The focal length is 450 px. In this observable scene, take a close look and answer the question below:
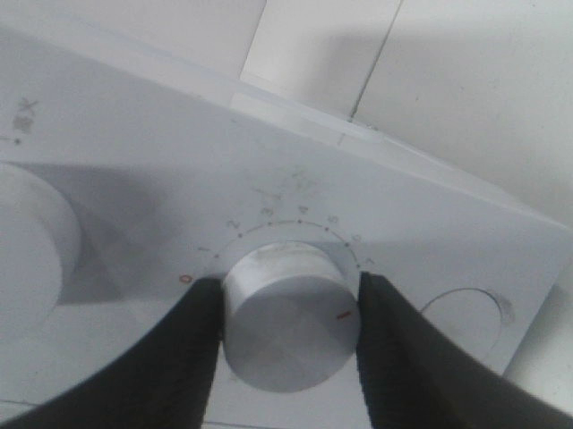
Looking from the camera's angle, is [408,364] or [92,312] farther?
[92,312]

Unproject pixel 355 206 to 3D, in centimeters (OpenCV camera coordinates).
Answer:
(1.9, 0.3, 12.6)

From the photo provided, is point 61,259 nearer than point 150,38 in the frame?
Yes

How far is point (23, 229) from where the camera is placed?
0.301ft

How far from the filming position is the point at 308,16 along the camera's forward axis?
601mm

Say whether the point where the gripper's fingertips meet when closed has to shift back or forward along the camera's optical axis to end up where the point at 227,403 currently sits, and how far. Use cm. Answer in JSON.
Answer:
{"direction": "forward", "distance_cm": 2.1}

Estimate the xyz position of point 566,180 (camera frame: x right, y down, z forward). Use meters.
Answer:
(0.114, -0.007, 0.184)

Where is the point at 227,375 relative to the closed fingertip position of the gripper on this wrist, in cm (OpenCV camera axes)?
(-1.8, 2.3, 1.6)

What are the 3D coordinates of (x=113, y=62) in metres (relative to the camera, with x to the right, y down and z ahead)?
(-0.039, -0.030, 0.101)

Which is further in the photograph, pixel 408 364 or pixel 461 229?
pixel 461 229

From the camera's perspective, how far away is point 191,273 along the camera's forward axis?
0.399ft

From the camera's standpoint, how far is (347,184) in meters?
0.123

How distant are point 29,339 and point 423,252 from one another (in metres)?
0.113

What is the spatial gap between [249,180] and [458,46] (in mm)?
221

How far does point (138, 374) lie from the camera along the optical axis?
7.4cm

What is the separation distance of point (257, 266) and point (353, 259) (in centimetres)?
3.2

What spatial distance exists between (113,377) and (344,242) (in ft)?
0.240

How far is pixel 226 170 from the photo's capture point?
114mm

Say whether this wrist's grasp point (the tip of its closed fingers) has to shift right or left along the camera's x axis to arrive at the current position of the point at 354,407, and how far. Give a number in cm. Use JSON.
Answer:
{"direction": "right", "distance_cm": 2.2}

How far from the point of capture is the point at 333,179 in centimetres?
12.2

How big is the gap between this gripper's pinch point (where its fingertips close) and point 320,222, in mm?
26

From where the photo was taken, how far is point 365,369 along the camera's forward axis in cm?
11.1

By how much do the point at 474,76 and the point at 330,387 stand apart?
0.642ft

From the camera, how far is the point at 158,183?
0.111 meters

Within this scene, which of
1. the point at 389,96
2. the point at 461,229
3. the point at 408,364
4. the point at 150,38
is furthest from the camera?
the point at 150,38

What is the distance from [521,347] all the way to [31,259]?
0.581ft

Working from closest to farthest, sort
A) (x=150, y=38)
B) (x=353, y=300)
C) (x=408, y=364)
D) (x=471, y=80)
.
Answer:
(x=408, y=364)
(x=353, y=300)
(x=471, y=80)
(x=150, y=38)
